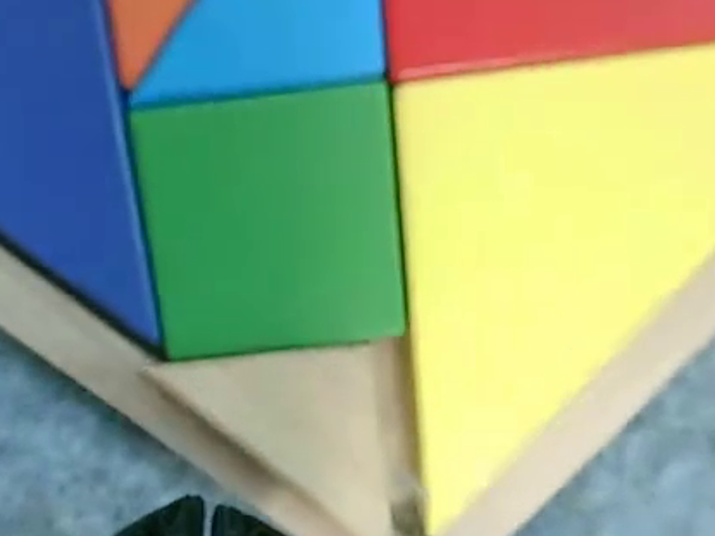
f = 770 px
Estimate the green square at pixel (x=269, y=192)'s real width, not how big it looks in the image. Give it in metres.
0.035
How far back from the lens is the yellow triangle at pixel (x=572, y=188) in metres?
0.107
Find the distance between the green square at pixel (x=269, y=192) and the yellow triangle at pixel (x=572, y=188). Give it in metres.
0.042
How far into the scene is the green square at pixel (x=269, y=192), counting from the camera in metres?
0.107
